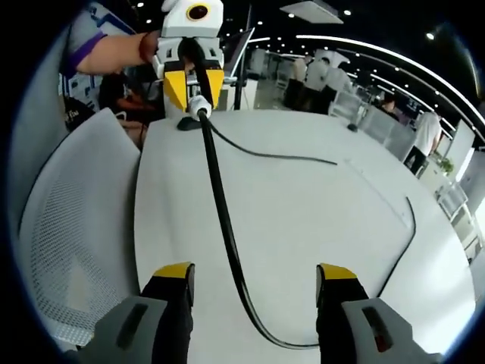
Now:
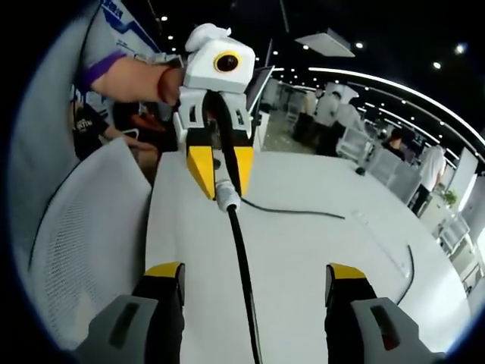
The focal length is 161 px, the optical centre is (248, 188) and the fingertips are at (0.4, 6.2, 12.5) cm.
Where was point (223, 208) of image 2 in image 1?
[194, 113]
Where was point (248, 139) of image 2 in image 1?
[220, 68]
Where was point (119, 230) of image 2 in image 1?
[108, 193]
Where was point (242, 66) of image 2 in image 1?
[212, 14]
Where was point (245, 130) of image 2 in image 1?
[217, 60]
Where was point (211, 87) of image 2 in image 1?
[185, 34]
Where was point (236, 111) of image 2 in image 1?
[210, 49]
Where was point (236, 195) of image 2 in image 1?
[207, 103]
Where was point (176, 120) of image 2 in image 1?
[154, 60]
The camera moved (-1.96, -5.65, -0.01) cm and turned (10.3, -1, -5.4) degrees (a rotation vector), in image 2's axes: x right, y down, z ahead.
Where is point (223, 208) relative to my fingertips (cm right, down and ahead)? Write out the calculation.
Same point in image 1: (194, 113)
Lens distortion: too large to triangulate
Depth ~ 13.2 cm
Right of the camera = (x - centre x) * depth / focal length = (223 - 248) * 13.2 / 161 = -2.0 cm
Down from the camera = (y - centre y) * depth / focal length = (208 - 188) * 13.2 / 161 = 1.6 cm
From the fingertips = (right, down, depth) - fingertips = (-2.0, 1.6, 13.2) - (0.4, 6.2, 12.5) = (-2.4, -4.6, 0.7) cm
Is that point where the fingertips would close? no
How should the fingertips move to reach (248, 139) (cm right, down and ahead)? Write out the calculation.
Same point in image 1: (220, 68)
Lens distortion: too large to triangulate
Depth ~ 16.6 cm
Right of the camera ~ 0.0 cm
Down from the camera ~ -5.3 cm
From the fingertips = (right, down, depth) - fingertips = (0.0, -5.3, 16.6) - (0.4, 6.2, 12.5) = (-0.4, -11.5, 4.1) cm
Is that point where the fingertips would close? no
